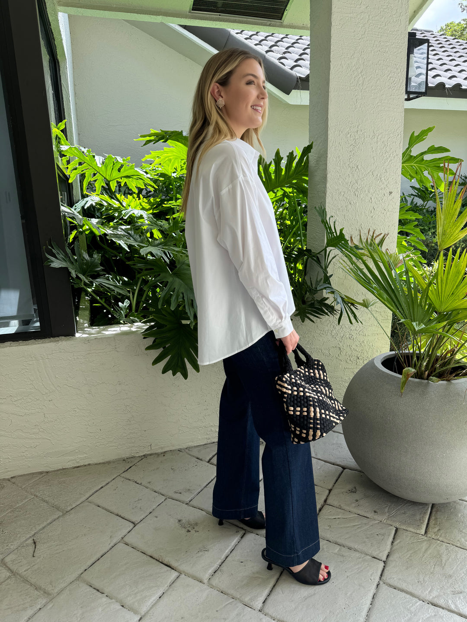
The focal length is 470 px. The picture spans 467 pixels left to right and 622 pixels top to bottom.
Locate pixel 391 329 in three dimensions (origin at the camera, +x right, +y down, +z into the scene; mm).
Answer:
(1257, 149, 3701)

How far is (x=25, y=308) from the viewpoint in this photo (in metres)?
2.23

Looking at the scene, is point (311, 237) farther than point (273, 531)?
Yes

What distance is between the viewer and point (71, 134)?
3979 mm

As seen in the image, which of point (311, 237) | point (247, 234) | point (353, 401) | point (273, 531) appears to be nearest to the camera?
point (247, 234)

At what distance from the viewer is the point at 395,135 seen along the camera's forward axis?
2.44 metres

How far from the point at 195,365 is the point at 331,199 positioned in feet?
3.64

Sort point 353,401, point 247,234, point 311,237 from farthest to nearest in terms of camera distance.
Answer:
point 311,237 → point 353,401 → point 247,234

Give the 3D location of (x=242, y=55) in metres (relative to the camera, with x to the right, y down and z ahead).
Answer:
(0.03, -0.81, 1.48)

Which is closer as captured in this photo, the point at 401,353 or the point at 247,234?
the point at 247,234

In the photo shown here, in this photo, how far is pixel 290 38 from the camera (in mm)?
7480

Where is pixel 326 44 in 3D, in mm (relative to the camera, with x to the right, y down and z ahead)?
(458, -1317, 2305)

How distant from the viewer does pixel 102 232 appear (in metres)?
2.50

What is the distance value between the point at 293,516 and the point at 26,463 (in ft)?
4.67

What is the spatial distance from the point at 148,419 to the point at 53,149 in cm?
139

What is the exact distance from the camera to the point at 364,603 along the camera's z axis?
156 centimetres

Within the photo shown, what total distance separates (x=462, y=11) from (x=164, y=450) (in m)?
32.1

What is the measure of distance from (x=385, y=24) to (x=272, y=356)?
1.87 metres

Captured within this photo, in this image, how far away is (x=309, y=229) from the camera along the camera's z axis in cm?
262

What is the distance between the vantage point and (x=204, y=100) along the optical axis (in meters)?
1.49

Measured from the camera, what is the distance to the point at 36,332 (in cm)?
223

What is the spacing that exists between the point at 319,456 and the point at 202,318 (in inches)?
51.8

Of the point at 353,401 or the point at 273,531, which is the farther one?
the point at 353,401
